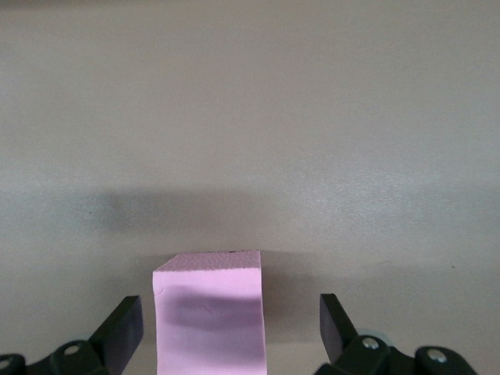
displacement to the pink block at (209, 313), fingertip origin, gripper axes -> 1.1 centimeters left / 0.5 centimeters down / 0.6 centimeters back.
